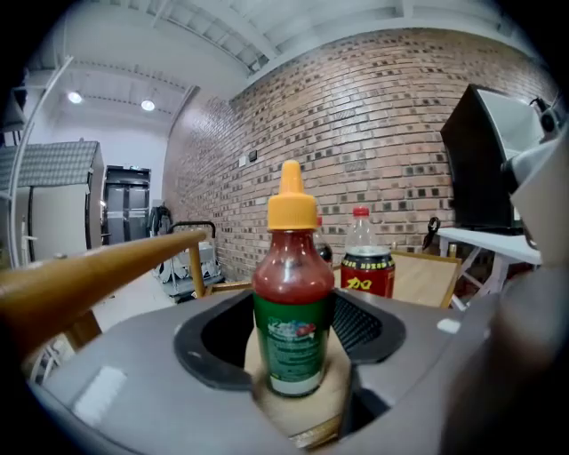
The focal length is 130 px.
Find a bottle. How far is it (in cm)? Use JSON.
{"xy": [293, 282], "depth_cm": 8.5}
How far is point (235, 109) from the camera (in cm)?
128.9
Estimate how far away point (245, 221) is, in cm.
122.1
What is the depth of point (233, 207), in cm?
132.4
